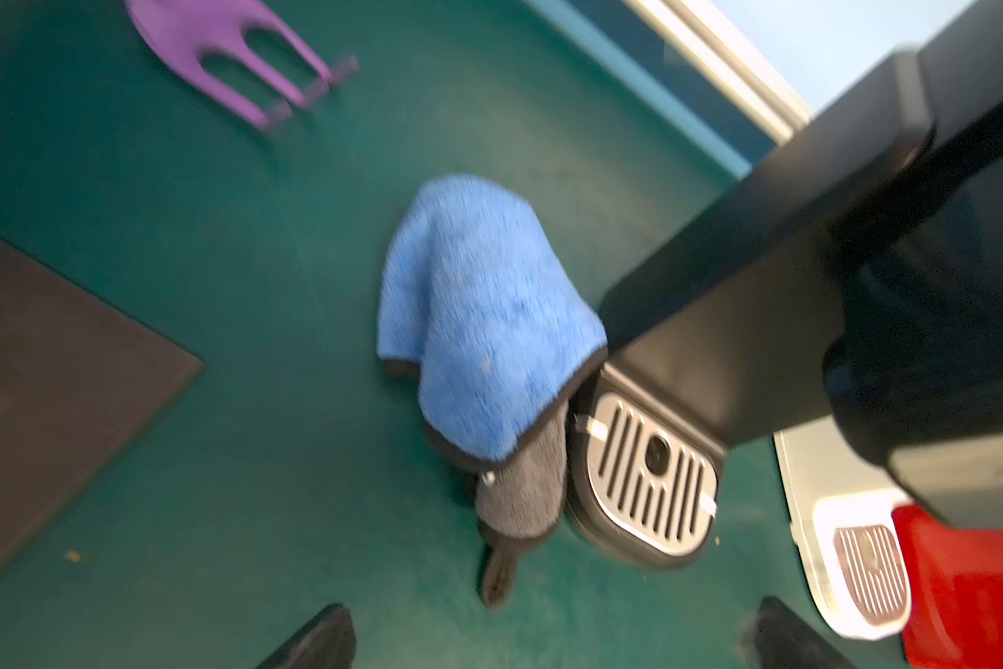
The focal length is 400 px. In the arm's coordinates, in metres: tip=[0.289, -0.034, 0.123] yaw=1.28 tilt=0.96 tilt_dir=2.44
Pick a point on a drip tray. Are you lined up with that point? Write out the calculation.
Drip tray: pixel (653, 492)
Where the gripper would land, going straight down: (433, 556)
Gap right in the picture ≈ 0.114 m
Gap up in the picture ≈ 0.029 m
Picture right, in the arm's axes = (cos(yaw), sin(yaw)) = (cos(1.28), sin(1.28)) = (0.287, 0.958)
Picture up, in the arm's axes = (-sin(yaw), cos(yaw)) = (-0.958, 0.287)
Move = gap right * picture right + gap up * picture up = 0.114 * (0.287, 0.958) + 0.029 * (-0.958, 0.287) = (0.005, 0.118) m
Target = tip + move = (0.289, -0.034) + (0.005, 0.118) = (0.294, 0.084) m
Distance to move = sqrt(0.005^2 + 0.118^2) = 0.118 m
Lined up (within 0.02 m)? 0.118 >= 0.02, so no
